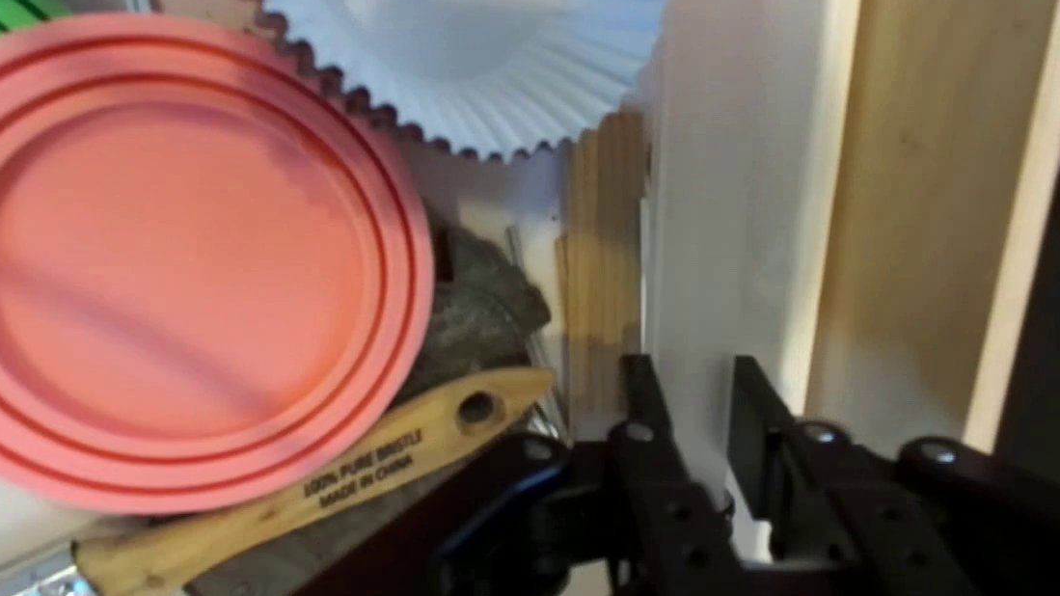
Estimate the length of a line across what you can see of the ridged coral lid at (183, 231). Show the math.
Actual span ≈ 9.1 cm
Endpoints: (183, 18), (183, 512)
Span in pixels = 512 - 18 = 494 px
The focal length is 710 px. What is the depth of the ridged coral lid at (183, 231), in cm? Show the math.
Depth = focal length · actual span / span in pixels = 710 · 9.1 / 494 = 13.1 cm
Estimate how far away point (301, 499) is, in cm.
15.2
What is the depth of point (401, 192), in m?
0.15
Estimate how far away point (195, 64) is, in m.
0.13
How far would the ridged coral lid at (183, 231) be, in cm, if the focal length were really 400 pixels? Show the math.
Depth = focal length · actual span / span in pixels = 400 · 9.1 / 494 = 7.4 cm
